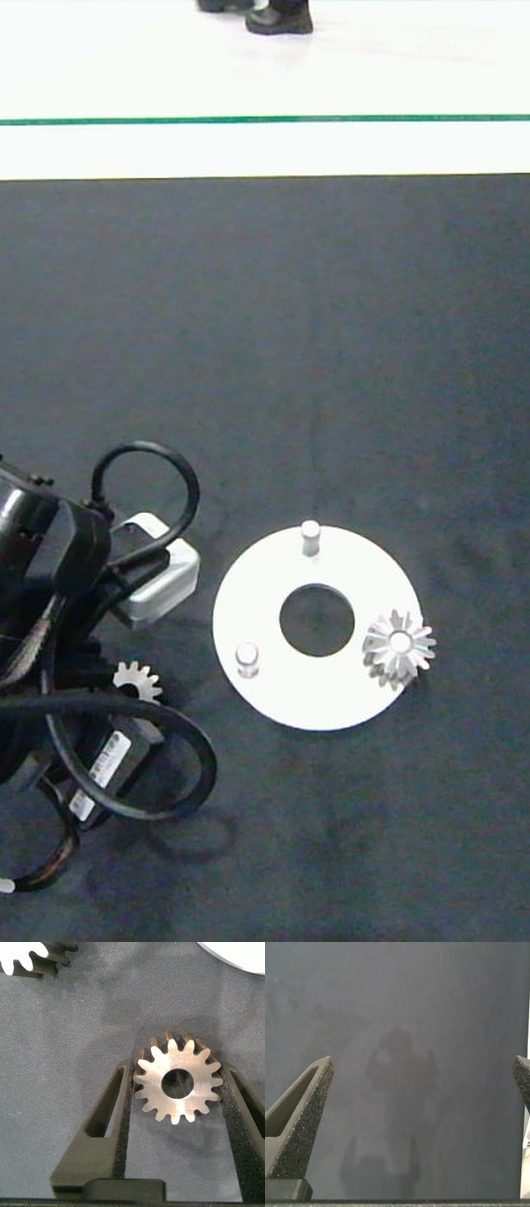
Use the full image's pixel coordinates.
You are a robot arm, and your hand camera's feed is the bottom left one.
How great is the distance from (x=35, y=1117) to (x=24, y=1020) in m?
0.057

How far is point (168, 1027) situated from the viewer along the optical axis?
0.406 feet

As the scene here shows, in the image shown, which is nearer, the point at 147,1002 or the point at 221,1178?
the point at 147,1002

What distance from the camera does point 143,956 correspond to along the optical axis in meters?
0.114

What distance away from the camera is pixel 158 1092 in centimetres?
11.7

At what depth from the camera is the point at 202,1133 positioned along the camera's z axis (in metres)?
0.144

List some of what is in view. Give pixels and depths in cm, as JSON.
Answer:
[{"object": "silvery planetary gear", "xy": [177, 1083], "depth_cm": 12.9}]

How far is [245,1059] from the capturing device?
12.7cm

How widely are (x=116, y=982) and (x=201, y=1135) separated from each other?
0.331 feet

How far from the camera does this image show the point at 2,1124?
14.9 cm

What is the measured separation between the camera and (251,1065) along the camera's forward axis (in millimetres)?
128

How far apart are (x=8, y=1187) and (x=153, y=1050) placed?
0.137 meters

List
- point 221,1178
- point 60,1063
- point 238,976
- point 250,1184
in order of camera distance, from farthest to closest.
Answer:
point 221,1178
point 60,1063
point 238,976
point 250,1184

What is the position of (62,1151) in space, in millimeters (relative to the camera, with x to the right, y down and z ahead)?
(-43, 48, 154)

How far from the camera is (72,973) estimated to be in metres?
0.119

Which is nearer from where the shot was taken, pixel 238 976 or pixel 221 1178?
pixel 238 976

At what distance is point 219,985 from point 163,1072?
0.052 metres

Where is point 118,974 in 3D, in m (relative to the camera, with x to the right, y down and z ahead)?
(-0.006, -0.049, 0.118)
